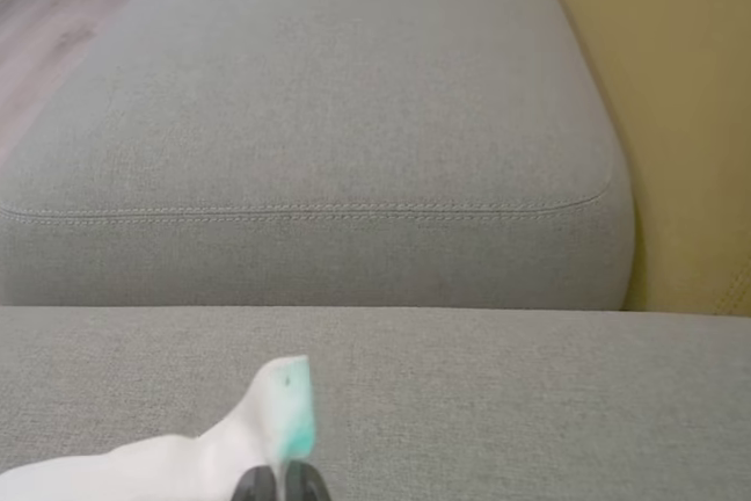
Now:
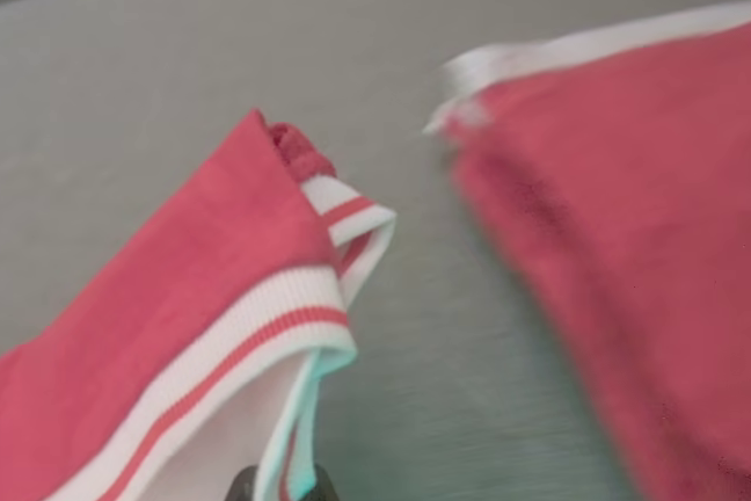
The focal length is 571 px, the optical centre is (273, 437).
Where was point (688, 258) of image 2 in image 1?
out of view
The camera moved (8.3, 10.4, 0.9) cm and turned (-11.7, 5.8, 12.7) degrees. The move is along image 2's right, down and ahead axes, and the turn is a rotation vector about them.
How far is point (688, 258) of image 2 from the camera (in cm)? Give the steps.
In image 1: out of view, so can't triangulate
Depth ≈ 12.1 cm
